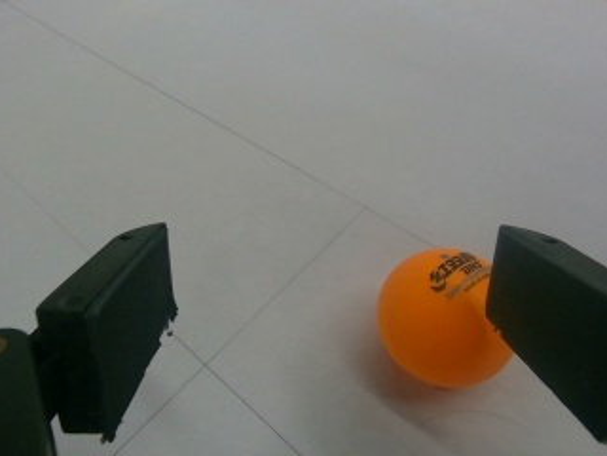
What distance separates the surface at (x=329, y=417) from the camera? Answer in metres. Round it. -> 0.13 m
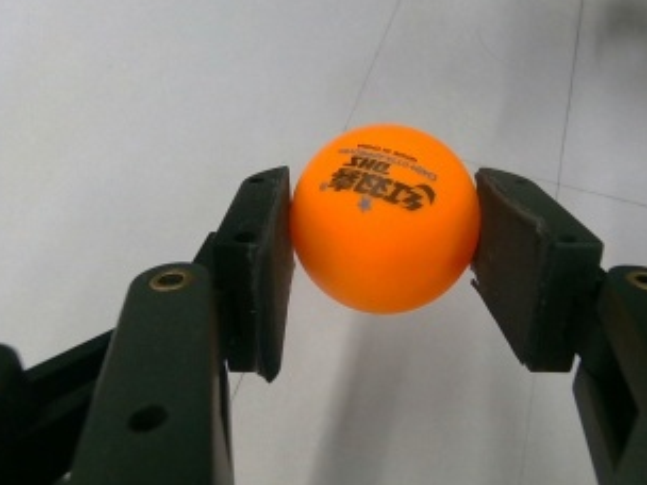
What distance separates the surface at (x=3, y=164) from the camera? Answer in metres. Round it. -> 0.20 m
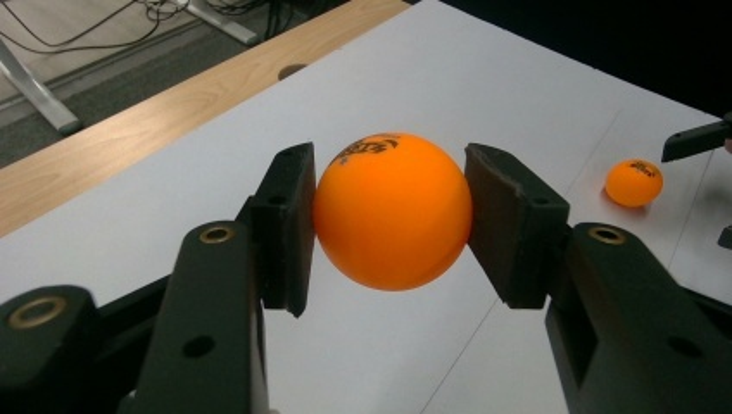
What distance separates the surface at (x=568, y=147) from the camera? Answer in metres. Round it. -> 0.37 m
